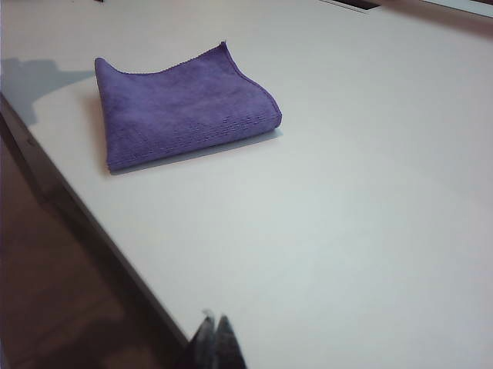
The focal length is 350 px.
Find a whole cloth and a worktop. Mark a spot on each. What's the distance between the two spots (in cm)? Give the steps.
Whole cloth: pixel (185, 104), depth ≈ 33.1 cm
Worktop: pixel (346, 193), depth ≈ 26.7 cm
Offset in the image plane ≈ 15.8 cm
Depth offset = 33.1 - 26.7 = 6.4 cm
Distance = √(offset in the image plane² + depth offset²) = √(15.8² + 6.4²) = 17.0 cm
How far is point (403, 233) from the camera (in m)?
0.239
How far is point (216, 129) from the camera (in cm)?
29.7
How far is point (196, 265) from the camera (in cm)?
21.7
